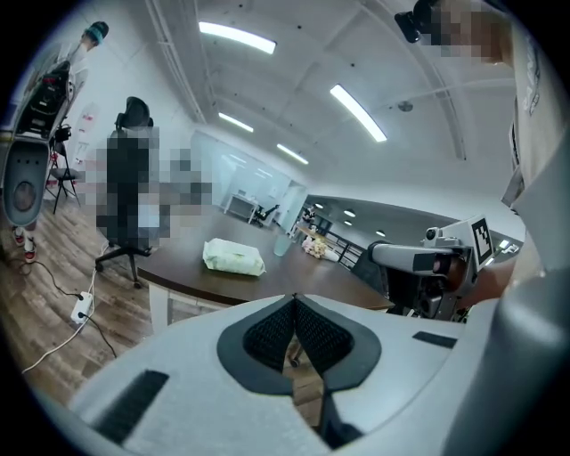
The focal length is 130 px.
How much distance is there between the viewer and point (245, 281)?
35.6cm

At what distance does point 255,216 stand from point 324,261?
430.7cm

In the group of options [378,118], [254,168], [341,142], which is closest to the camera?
[378,118]

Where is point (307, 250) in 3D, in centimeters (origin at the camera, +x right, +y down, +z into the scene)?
(15.1, 18.0, 106.1)

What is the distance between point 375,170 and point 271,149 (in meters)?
3.935

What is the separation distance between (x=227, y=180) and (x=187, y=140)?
224.1cm

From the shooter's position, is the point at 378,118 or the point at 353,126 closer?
the point at 378,118

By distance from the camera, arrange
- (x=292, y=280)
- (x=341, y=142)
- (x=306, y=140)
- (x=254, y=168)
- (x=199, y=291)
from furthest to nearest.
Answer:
(x=254, y=168)
(x=306, y=140)
(x=341, y=142)
(x=292, y=280)
(x=199, y=291)

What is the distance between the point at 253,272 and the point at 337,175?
497.8cm

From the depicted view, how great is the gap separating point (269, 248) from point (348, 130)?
395.3cm

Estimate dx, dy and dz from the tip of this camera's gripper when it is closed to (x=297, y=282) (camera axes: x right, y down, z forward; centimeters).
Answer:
(2.4, 15.7, 38.8)

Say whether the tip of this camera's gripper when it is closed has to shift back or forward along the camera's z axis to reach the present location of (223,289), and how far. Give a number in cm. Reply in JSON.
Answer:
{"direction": "forward", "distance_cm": 17.3}

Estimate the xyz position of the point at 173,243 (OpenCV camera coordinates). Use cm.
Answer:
(-34.5, 4.6, 32.8)

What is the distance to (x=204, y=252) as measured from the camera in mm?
338

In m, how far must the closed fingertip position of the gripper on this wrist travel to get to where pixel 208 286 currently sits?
0.260

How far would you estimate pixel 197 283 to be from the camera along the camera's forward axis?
0.831 feet

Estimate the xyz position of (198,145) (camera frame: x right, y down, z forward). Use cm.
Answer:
(-342.1, -312.9, 404.7)

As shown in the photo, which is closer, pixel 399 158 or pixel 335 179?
pixel 399 158

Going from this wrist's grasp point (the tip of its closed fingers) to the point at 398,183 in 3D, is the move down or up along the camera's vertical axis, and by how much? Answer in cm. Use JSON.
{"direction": "up", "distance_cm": 107.4}

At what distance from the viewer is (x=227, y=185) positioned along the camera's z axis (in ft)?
15.786

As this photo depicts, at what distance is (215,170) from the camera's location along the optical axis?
4.518 meters

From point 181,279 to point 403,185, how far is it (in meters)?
3.595

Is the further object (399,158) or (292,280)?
(399,158)

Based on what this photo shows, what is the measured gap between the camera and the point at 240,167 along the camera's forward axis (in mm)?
4794

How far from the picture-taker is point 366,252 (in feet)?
4.007

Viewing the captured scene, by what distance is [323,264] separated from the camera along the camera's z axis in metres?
0.950

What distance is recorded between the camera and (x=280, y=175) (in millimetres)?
5361
